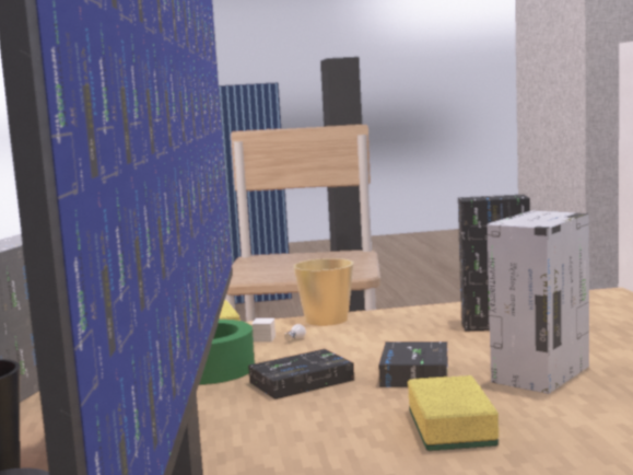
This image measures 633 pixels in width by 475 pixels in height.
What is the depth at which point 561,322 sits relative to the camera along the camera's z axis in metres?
0.87

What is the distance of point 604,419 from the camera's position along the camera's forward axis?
788mm

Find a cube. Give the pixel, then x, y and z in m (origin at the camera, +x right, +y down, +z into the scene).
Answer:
[264,329], at (-0.070, 0.123, 1.103)

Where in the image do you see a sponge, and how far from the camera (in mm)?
(453, 414), 738 mm

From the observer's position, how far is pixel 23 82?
0.707 feet

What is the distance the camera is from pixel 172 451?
0.40 m

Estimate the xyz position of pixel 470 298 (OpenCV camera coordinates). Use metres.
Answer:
(0.202, 0.080, 1.090)

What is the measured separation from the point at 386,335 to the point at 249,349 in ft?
0.69

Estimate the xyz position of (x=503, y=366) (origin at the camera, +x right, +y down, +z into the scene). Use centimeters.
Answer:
(20.1, 13.8, 89.0)

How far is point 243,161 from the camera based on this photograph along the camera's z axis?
2555 millimetres

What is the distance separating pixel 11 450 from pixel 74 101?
0.52m

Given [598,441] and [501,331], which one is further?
[501,331]

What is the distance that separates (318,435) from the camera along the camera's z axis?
0.79m

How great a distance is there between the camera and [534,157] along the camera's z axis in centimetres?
214.2

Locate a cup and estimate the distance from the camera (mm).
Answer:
(325, 290), 1150 mm

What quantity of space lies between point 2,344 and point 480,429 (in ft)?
1.68

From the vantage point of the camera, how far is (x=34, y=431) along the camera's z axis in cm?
84.0

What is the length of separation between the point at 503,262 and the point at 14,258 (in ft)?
1.74
